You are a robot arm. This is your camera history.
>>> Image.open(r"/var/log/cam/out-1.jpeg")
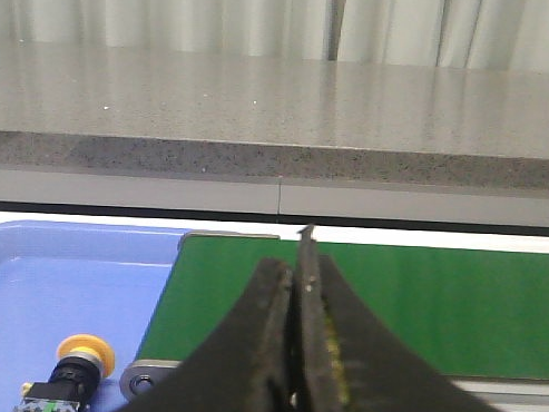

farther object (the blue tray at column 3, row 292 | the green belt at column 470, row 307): The blue tray.
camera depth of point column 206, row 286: 385 mm.
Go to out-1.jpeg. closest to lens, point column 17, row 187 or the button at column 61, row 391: The button at column 61, row 391.
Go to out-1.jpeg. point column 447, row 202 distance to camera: 613 mm.
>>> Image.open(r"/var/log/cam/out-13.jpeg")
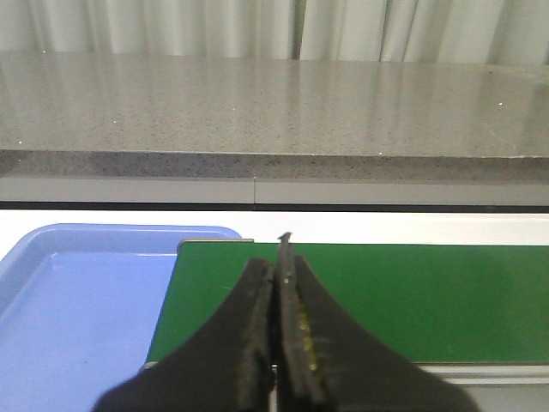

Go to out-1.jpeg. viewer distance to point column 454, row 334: 339 mm.
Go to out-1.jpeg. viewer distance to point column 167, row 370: 309 mm.
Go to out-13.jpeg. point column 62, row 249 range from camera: 521 mm.
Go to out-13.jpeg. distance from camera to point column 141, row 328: 421 mm.
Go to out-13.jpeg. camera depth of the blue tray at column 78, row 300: 452 mm.
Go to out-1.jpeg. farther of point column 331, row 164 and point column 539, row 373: Point column 331, row 164.
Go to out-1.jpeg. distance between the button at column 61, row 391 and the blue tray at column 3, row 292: 178 mm.
